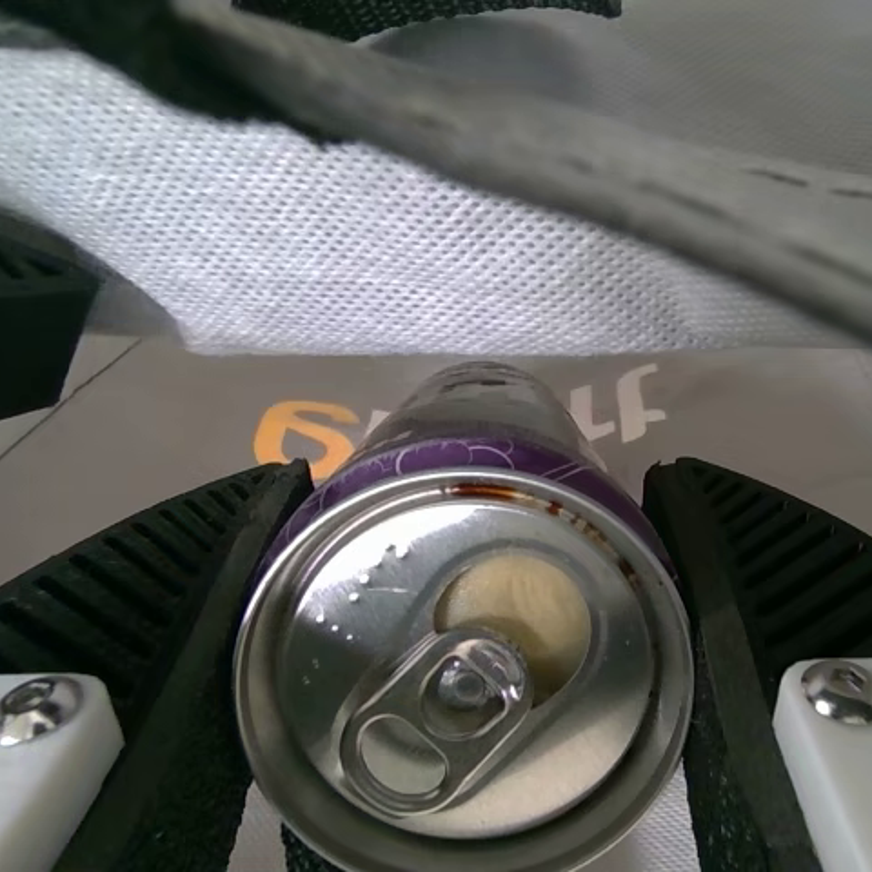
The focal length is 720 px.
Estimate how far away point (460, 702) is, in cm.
8.2
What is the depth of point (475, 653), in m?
0.081
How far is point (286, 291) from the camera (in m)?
0.094
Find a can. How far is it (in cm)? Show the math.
Pixel: (464, 649)
Endpoints: (297, 833), (631, 499)
Apparent size = sqrt((631 - 297)**2 + (833 - 499)**2) = 472 px
Real size ~ 5.5 cm
Depth = focal length * real size / apparent size = 720 * 5.5 / 472 = 8.4 cm
